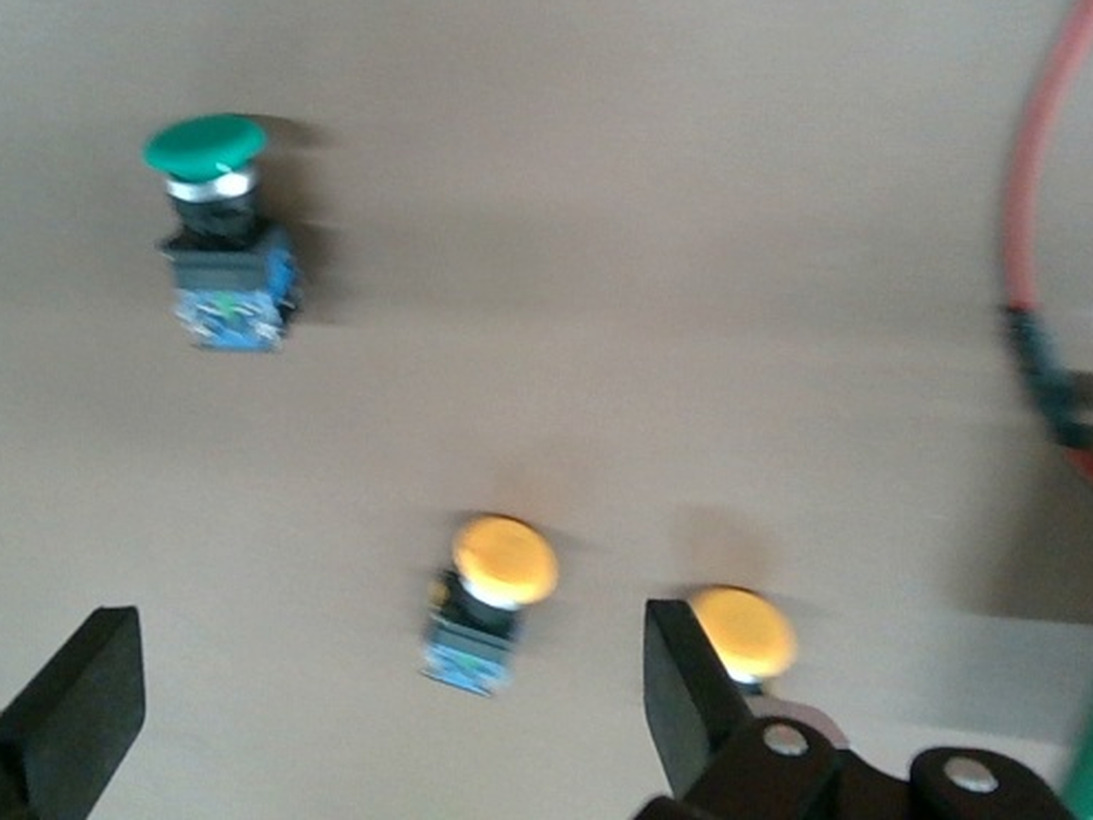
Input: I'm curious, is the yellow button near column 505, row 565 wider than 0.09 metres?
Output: No
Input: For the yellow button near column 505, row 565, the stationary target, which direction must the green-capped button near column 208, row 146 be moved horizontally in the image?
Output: Right
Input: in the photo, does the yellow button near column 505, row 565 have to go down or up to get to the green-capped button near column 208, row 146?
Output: Up
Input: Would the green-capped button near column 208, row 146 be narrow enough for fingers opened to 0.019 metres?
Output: No
